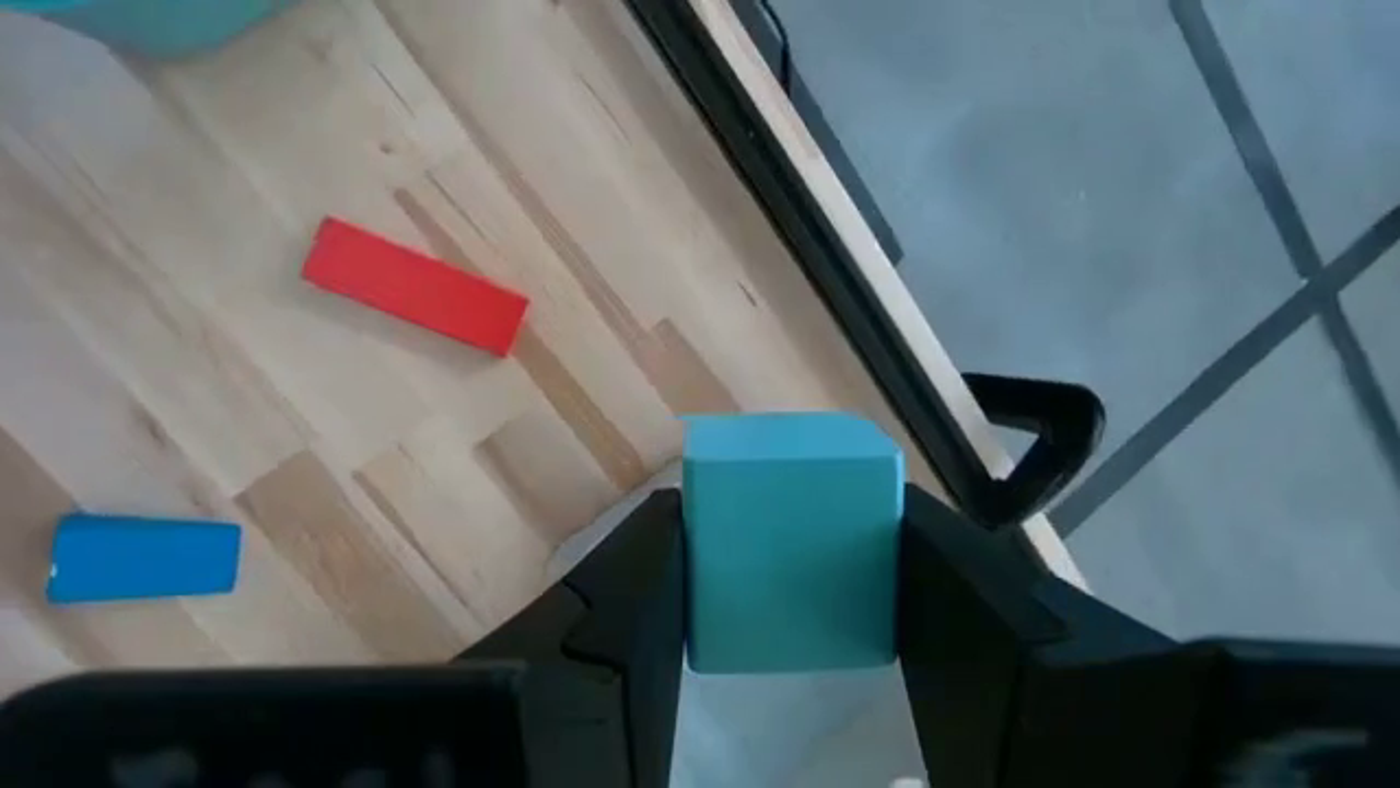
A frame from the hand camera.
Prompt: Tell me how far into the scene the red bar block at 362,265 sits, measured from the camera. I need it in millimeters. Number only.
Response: 302

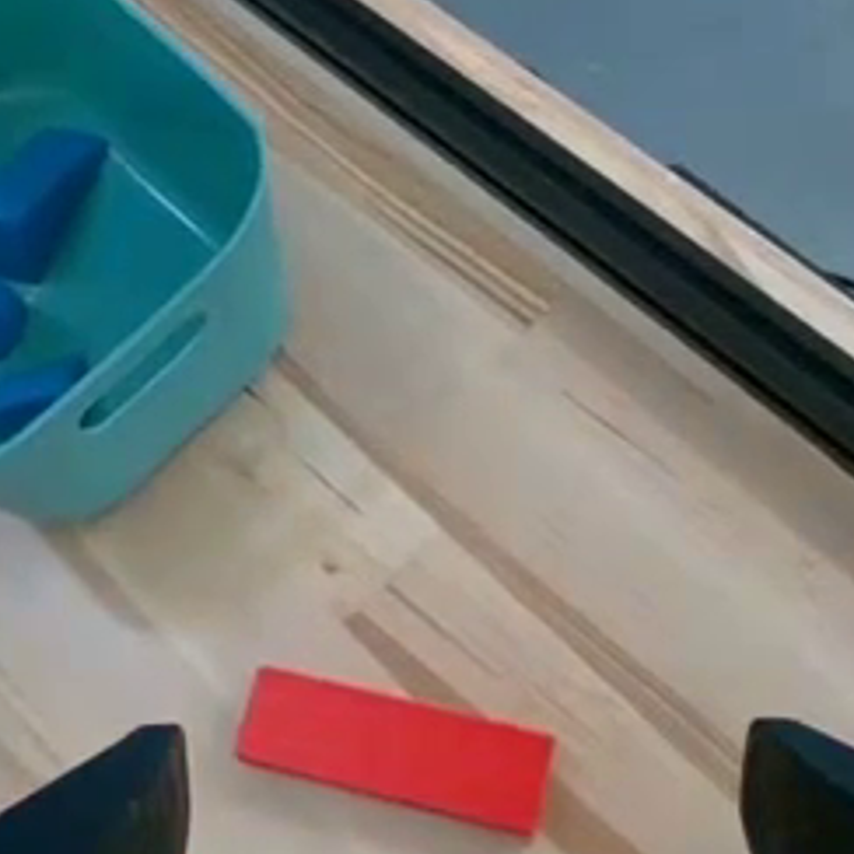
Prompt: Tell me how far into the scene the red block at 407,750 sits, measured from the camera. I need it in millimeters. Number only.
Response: 327

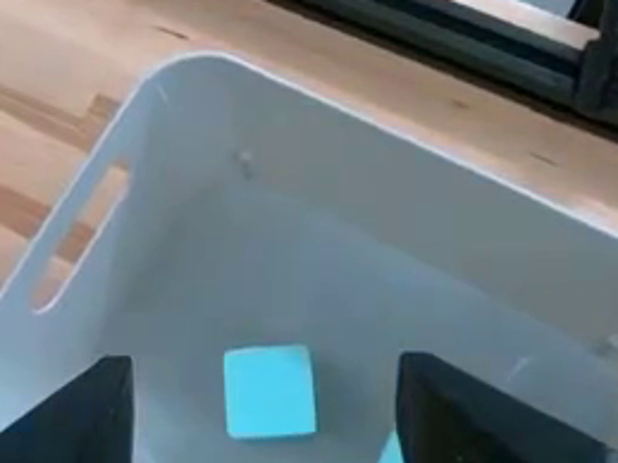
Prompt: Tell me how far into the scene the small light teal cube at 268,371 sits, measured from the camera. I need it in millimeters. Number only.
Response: 262

